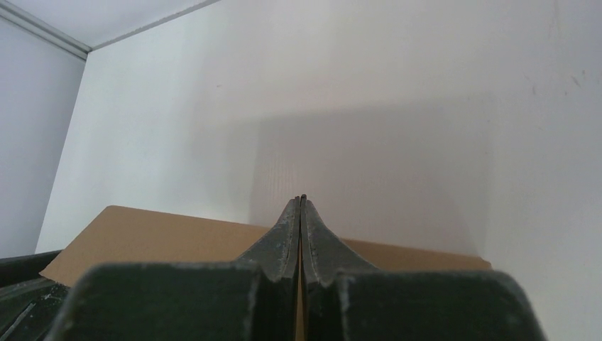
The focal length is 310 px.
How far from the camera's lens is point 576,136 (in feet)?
0.845

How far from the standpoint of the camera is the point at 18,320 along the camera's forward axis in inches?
7.61

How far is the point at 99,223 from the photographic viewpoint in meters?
0.223

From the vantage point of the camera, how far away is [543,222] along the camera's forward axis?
0.254 m

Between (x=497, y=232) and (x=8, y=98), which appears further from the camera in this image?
(x=8, y=98)

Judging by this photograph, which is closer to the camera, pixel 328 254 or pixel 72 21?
pixel 328 254

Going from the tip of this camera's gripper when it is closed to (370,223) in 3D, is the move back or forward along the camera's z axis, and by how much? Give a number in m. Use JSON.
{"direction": "forward", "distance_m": 0.172}

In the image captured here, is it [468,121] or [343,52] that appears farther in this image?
[343,52]

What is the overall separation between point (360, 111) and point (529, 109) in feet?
0.535

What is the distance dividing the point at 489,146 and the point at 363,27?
0.211m

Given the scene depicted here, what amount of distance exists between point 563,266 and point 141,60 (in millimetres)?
712

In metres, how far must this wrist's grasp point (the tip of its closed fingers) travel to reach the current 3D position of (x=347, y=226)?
0.194

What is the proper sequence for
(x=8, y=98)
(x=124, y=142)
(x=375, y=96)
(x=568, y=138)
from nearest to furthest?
(x=568, y=138) < (x=375, y=96) < (x=124, y=142) < (x=8, y=98)

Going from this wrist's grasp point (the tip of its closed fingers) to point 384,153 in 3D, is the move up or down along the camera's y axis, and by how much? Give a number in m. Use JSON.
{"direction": "up", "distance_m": 0.036}

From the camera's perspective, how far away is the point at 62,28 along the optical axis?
27.32 inches

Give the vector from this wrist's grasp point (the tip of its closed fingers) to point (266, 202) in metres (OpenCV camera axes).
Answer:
(-0.045, 0.024, 0.238)

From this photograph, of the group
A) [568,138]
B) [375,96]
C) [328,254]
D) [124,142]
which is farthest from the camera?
[124,142]

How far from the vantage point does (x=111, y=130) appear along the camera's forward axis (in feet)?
1.960

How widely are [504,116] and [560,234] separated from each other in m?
0.113

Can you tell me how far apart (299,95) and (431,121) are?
0.170 m

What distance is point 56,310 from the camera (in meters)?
0.207

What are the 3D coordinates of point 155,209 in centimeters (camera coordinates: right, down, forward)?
(-23.4, 6.1, 48.2)

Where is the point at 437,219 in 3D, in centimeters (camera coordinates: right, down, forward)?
(12.9, 4.6, 29.2)

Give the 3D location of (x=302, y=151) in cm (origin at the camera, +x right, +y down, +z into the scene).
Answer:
(-0.1, -2.4, 38.1)

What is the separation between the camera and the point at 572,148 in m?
0.257

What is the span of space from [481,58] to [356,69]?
133mm

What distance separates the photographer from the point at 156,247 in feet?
0.615
